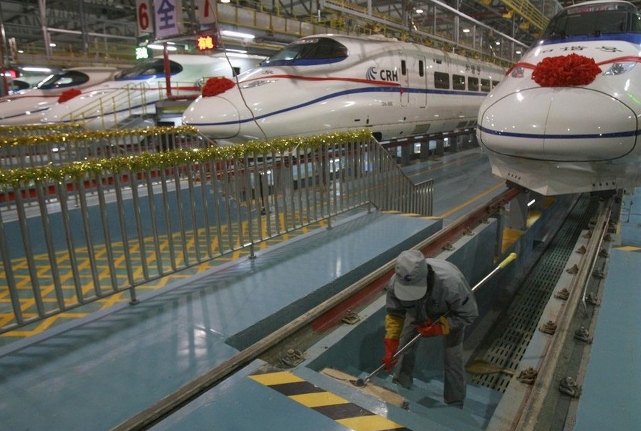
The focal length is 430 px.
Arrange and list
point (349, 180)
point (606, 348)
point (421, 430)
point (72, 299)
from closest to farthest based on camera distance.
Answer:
point (421, 430)
point (606, 348)
point (72, 299)
point (349, 180)

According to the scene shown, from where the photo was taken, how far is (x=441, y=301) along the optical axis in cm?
322

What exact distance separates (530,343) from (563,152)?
223cm

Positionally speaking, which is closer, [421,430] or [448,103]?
[421,430]

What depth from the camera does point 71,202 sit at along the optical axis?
20.8ft

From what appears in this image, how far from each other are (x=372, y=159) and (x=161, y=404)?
4.20m

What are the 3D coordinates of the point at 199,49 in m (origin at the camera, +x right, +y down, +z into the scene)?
(-2.30, -3.18, 8.13)

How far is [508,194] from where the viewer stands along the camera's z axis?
6934 mm

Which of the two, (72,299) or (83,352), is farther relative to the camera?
(72,299)

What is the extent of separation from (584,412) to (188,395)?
2.08 meters

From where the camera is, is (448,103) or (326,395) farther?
(448,103)

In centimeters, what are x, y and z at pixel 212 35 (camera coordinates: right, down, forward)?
(-208, -346, 819)

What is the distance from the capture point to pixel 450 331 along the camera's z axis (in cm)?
336

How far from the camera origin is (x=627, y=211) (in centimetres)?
796

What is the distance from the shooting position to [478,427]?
313cm

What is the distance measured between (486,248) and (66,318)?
5088 mm

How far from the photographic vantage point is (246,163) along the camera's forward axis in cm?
423

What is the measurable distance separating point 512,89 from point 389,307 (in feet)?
11.4

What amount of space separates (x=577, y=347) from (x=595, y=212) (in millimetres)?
5819

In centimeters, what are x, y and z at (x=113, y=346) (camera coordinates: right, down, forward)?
(-137, 86, 287)

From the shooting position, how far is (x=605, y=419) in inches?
86.1

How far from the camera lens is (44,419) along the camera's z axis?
7.29 ft

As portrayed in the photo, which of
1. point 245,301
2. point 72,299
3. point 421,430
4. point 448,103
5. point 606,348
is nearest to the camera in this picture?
point 421,430
